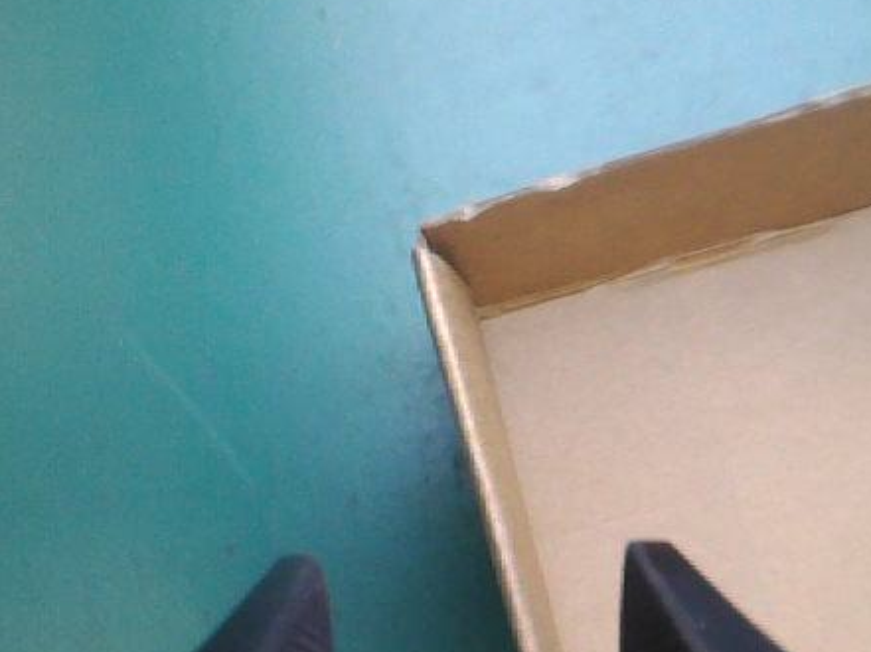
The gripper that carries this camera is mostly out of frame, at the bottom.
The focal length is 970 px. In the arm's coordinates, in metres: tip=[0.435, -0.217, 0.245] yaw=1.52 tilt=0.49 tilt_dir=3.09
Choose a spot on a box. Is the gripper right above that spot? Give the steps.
Box: pixel (789, 344)
Going straight down, the gripper lands at: (467, 541)
Gap right in the picture ≈ 0.096 m
Gap up in the picture ≈ 0.056 m
Picture right, in the arm's axes = (cos(yaw), sin(yaw)) = (cos(1.52), sin(1.52)) = (0.051, 0.999)
Picture up, in the arm's axes = (-sin(yaw), cos(yaw)) = (-0.999, 0.051)
Move = gap right × picture right + gap up × picture up = 0.096 × (0.051, 0.999) + 0.056 × (-0.999, 0.051) = (-0.051, 0.099) m
Target = tip + move = (0.435, -0.217) + (-0.051, 0.099) = (0.384, -0.118) m
Distance to move = √((-0.051)² + 0.099²) = 0.111 m
Lined up (within 0.02 m)? 0.111 ≥ 0.02, so no
